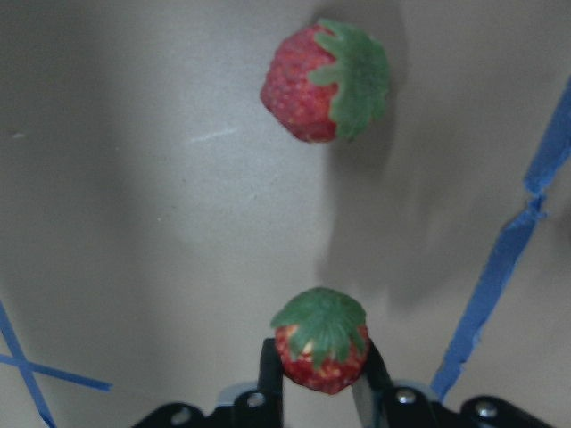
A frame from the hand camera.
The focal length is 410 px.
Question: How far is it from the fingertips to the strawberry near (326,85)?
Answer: 4.3 inches

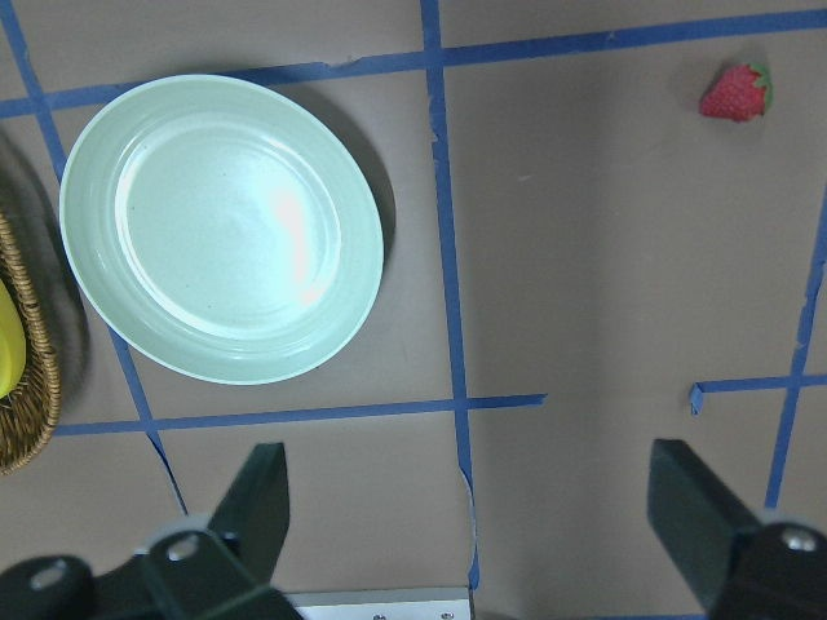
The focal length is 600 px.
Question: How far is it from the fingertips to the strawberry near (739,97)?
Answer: 10.7 inches

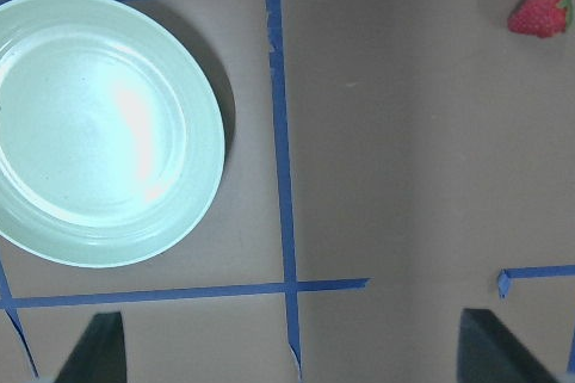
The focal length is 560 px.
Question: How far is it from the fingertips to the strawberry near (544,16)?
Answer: 11.0 inches

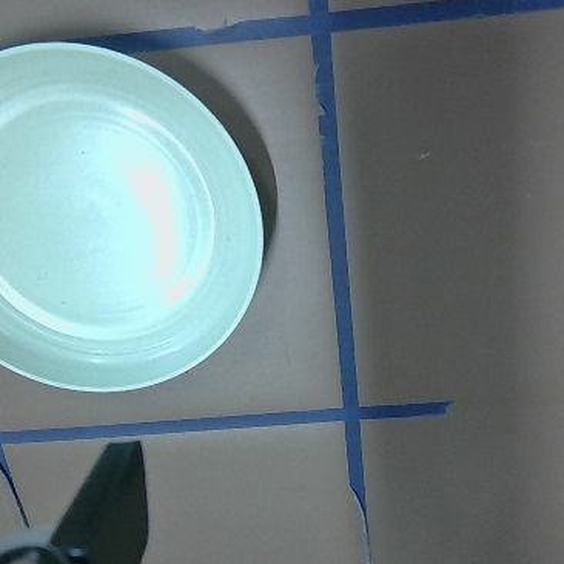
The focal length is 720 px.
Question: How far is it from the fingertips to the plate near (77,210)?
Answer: 11.4 inches

